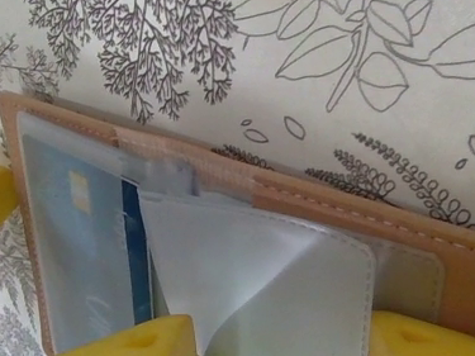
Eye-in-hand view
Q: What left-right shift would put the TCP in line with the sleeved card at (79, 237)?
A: 5.8 centimeters left
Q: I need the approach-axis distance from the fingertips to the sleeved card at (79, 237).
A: 5.3 centimeters
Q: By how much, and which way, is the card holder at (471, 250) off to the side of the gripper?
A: 3.1 centimeters right
